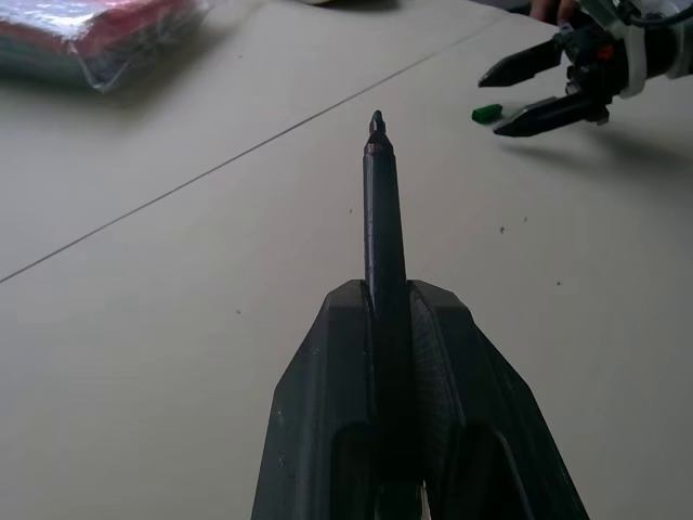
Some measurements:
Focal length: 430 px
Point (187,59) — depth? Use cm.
38.3 cm.

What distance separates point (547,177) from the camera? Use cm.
30.1 cm.

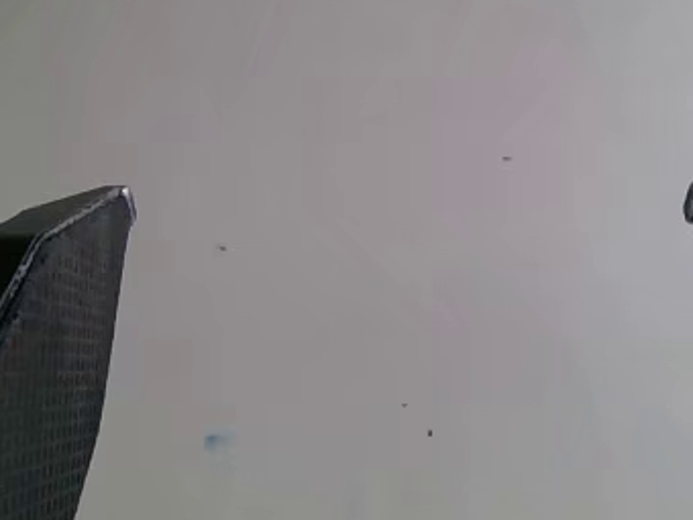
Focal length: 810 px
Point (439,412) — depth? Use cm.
20.7 cm.

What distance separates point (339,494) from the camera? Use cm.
19.4 cm.

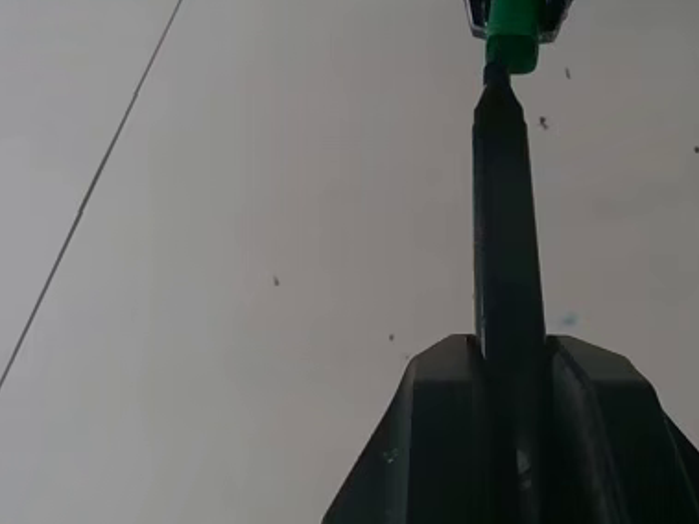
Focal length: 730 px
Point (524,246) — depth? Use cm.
9.6 cm.

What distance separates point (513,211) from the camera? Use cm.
9.9 cm.

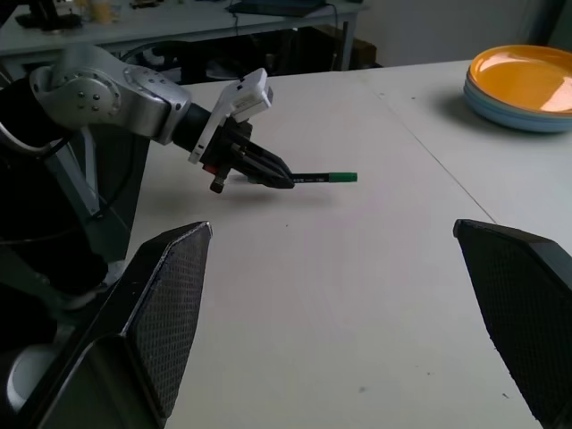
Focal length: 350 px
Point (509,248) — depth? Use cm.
7.8 cm.

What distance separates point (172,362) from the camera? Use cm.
7.0 cm.

